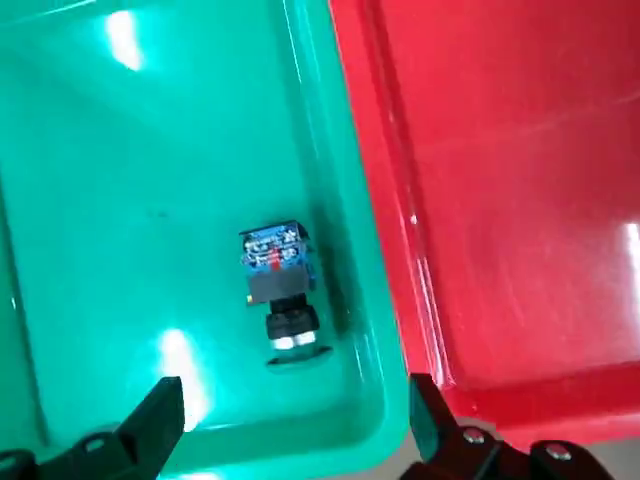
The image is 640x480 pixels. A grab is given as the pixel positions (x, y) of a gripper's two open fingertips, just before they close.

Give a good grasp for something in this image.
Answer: [[236, 290], [335, 276]]

